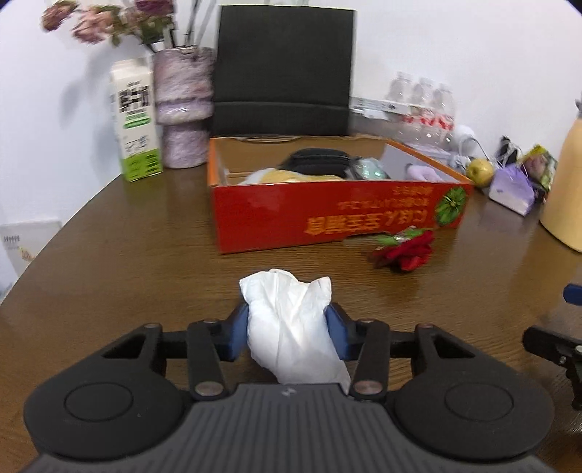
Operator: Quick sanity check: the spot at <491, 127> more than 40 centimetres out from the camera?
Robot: yes
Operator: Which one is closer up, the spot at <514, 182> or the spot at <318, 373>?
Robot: the spot at <318, 373>
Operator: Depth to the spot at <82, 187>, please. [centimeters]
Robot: 58.3 centimetres
